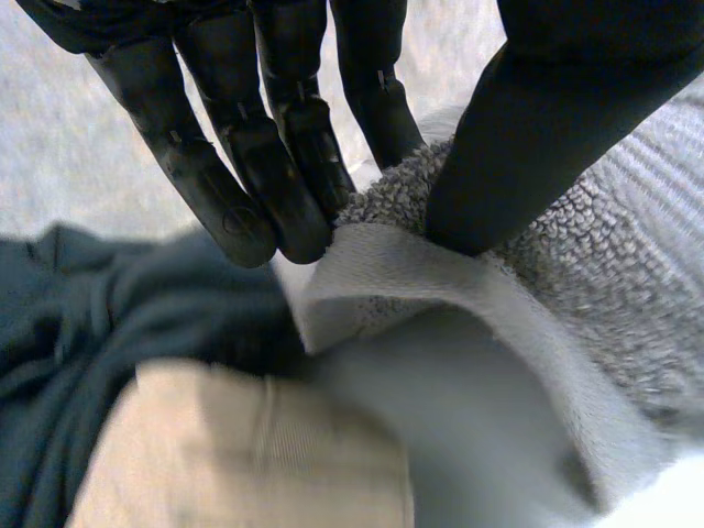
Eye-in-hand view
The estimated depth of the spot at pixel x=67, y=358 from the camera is 17cm.
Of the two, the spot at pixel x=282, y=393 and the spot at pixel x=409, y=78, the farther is the spot at pixel x=409, y=78.
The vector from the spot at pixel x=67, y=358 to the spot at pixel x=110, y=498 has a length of 8cm.
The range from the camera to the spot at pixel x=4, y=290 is 25cm.
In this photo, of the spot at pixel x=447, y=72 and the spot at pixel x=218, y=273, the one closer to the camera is the spot at pixel x=218, y=273.
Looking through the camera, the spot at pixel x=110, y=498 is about 11cm away.
